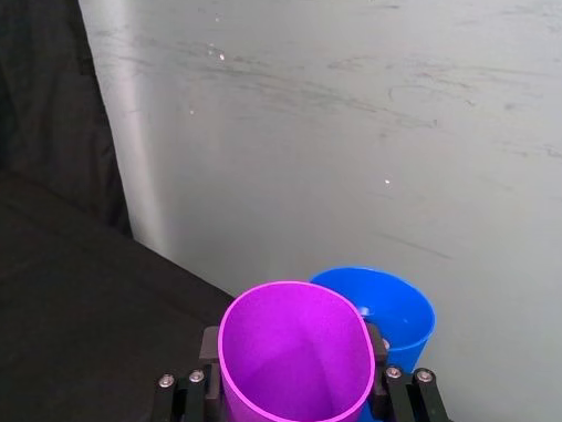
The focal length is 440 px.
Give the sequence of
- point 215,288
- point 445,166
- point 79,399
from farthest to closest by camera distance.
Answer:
point 445,166, point 215,288, point 79,399

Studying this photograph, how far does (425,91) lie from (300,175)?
25.1cm

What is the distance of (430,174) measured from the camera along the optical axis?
1.972ft

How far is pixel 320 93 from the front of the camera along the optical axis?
2.138 feet

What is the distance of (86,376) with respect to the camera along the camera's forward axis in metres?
0.38

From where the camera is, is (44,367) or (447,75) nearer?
(44,367)

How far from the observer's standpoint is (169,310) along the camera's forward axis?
45.7 centimetres

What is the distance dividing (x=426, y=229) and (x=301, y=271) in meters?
0.28

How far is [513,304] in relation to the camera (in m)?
0.61

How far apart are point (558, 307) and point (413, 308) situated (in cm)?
44.6

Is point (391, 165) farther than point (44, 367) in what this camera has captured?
Yes

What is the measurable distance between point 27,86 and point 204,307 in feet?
1.95

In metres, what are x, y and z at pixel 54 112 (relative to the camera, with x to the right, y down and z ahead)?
(-0.438, -0.191, 0.815)

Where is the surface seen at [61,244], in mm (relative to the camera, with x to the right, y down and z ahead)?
(-288, 44, 556)

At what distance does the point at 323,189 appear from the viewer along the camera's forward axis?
2.363 feet

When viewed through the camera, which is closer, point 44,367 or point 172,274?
point 44,367

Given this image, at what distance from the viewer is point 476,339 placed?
0.67 meters

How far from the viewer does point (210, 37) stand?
2.396 feet

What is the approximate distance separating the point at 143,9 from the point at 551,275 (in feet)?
2.60

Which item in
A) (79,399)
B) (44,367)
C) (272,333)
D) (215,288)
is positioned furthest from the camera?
(215,288)

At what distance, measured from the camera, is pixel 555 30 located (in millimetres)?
459

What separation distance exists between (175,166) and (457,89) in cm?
60.1

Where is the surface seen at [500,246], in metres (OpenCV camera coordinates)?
(0.288, 0.046, 0.586)
